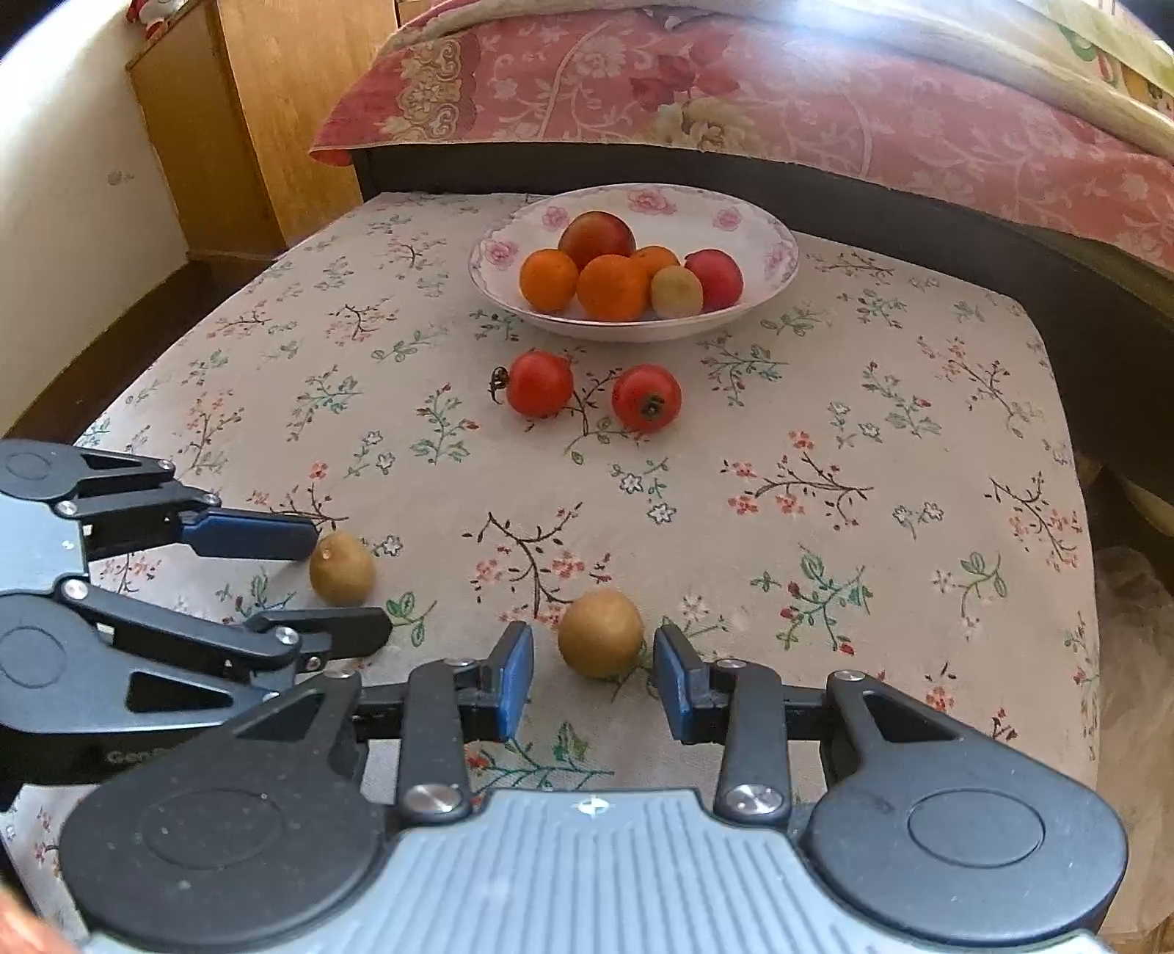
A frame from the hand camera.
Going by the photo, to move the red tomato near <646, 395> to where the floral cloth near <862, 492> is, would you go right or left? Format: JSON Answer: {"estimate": "right"}
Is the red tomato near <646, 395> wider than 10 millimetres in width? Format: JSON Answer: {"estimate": true}
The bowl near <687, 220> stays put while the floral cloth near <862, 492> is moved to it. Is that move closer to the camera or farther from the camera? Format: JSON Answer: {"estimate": "farther"}
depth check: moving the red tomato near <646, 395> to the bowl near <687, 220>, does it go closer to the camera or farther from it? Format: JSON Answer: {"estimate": "farther"}
